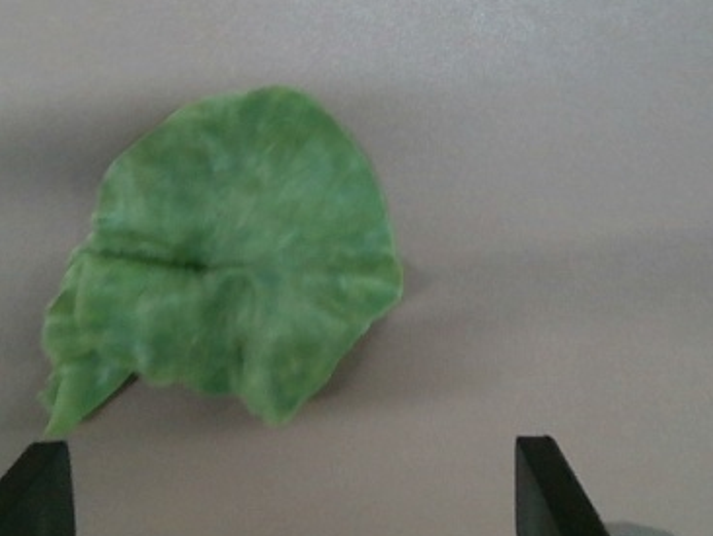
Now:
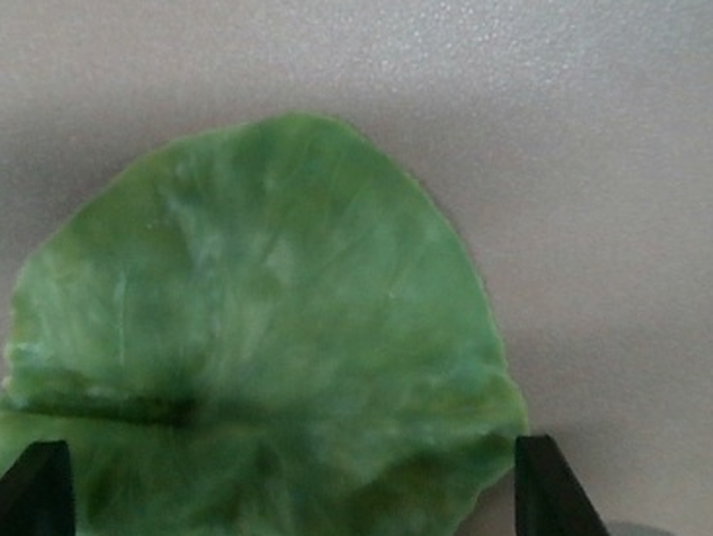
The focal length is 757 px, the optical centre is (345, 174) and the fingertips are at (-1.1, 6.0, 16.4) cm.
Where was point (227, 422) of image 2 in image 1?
[225, 265]
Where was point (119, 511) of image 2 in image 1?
[158, 316]
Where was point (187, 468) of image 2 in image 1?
[200, 293]
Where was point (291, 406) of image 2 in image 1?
[263, 257]
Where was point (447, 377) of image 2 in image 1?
[357, 250]
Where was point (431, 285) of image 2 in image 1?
[351, 194]
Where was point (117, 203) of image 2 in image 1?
[168, 133]
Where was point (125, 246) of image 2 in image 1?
[171, 158]
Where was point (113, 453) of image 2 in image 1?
[156, 281]
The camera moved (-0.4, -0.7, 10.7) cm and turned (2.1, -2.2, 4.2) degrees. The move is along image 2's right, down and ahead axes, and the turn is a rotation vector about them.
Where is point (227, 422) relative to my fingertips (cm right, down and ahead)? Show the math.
In image 1: (225, 265)
Lens distortion: small
Without the rotation = (225, 265) rotated by (-2.1, 2.2, -4.2) degrees = (262, 300)
Disparity in y = 300 - 422 = -122 px
Pixels from centre = 300 - 174 = 126 px
Depth = (focal length * move down - pixels from centre * move ahead) / disparity = (757 * (-0.7) - 126 * 10.7) / (-122) = (-529.9 - 1348.2) / (-122) = -1878.1 / (-122) = 15.4 cm
Right of the camera = (x - centre x) * depth / focal length = (227 - 345) * 15.4 / 757 = -2.4 cm
Down from the camera = (y - centre y) * depth / focal length = (422 - 174) * 15.4 / 757 = 5.0 cm
Offset = (right, down, depth) - fingertips = (-2.4, 5.0, 15.4) - (-1.1, 6.0, 16.4) = (-1.3, -1.0, -1.0) cm
Is that point where the fingertips would close? maybe
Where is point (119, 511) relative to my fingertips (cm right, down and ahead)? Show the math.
In image 1: (158, 316)
Lens distortion: small
Without the rotation = (158, 316) rotated by (-2.1, 2.2, -4.2) degrees = (199, 356)
Disparity in y = 356 - 511 = -155 px
Pixels from centre = 356 - 174 = 182 px
Depth = (focal length * move down - pixels from centre * move ahead) / disparity = (757 * (-0.7) - 182 * 10.7) / (-155) = (-529.9 - 1947.4) / (-155) = -2477.3 / (-155) = 16.0 cm
Right of the camera = (x - centre x) * depth / focal length = (119 - 345) * 16.0 / 757 = -4.8 cm
Down from the camera = (y - centre y) * depth / focal length = (511 - 174) * 16.0 / 757 = 7.1 cm
Offset = (right, down, depth) - fingertips = (-4.8, 7.1, 16.0) - (-1.1, 6.0, 16.4) = (-3.7, 1.1, -0.4) cm
Is that point where the fingertips would close? maybe
